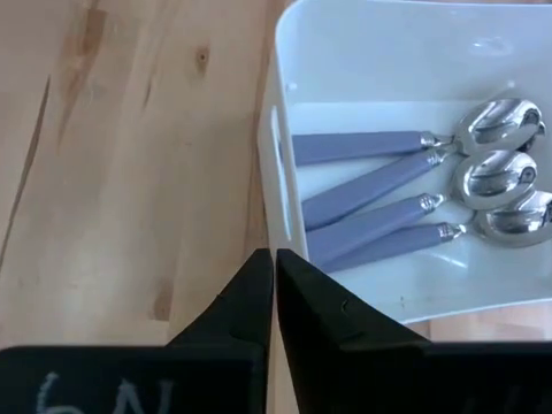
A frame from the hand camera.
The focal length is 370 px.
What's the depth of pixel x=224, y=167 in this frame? Pixel x=224, y=167 sits 211 mm from the camera.
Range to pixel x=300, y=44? The camera is separated from pixel x=300, y=44 by 173 mm.
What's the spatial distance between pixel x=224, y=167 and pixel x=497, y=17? The vector from pixel x=224, y=167 to pixel x=497, y=17 has a length of 151 mm.
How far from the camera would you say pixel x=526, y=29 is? Along the camera's viewing axis, pixel x=526, y=29 is 194 mm out.
